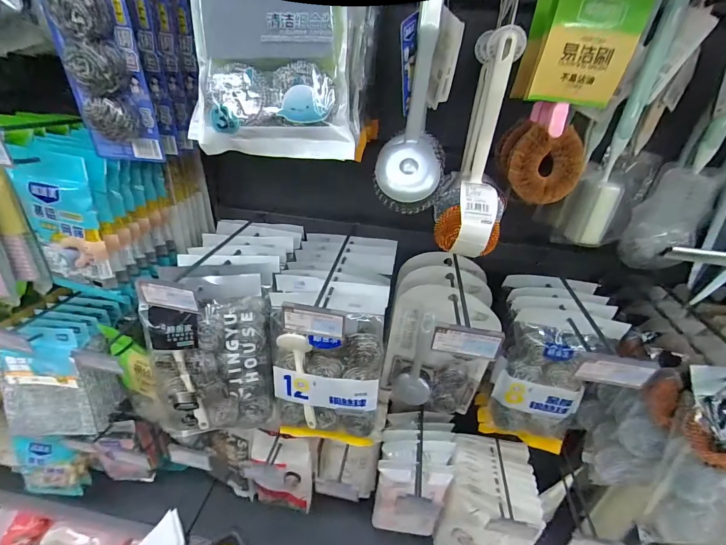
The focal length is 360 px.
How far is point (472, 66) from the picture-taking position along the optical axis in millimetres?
500

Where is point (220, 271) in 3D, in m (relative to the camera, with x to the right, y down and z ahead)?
(-0.231, -0.001, 0.583)

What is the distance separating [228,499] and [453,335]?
2.840 feet

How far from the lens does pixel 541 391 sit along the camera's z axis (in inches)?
23.41

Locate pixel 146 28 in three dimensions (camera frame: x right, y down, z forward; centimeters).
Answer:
(-25.5, -28.8, 42.3)

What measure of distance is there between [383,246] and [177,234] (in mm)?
389

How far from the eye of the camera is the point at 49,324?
25.07 inches

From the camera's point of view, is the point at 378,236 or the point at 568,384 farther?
the point at 378,236

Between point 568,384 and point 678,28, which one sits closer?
point 678,28

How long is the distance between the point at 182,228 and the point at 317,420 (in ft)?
1.428

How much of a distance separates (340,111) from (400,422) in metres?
0.742

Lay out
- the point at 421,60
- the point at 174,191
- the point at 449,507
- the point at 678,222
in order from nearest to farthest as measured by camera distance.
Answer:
1. the point at 421,60
2. the point at 678,222
3. the point at 174,191
4. the point at 449,507

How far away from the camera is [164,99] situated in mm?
475

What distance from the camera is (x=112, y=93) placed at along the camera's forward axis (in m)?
0.413

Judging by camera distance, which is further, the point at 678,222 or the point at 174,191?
the point at 174,191

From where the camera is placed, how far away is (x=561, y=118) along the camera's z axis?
1.350 ft

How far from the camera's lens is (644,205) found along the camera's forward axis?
0.473 meters

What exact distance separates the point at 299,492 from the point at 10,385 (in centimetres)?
58.2

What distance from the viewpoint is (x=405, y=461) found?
0.753m

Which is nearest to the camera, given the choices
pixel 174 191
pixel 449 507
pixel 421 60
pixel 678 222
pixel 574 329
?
pixel 421 60

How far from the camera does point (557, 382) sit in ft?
1.909

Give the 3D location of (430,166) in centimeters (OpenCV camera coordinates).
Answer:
(7.3, -11.5, 38.8)

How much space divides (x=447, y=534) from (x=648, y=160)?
826mm
